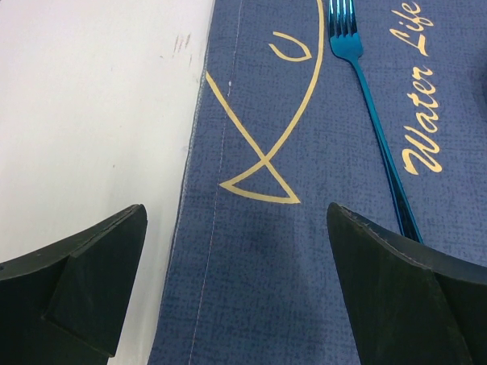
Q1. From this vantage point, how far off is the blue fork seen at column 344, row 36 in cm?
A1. The blue fork seen at column 344, row 36 sits 24.0 cm from the camera.

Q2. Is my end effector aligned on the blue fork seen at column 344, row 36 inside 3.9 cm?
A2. No.

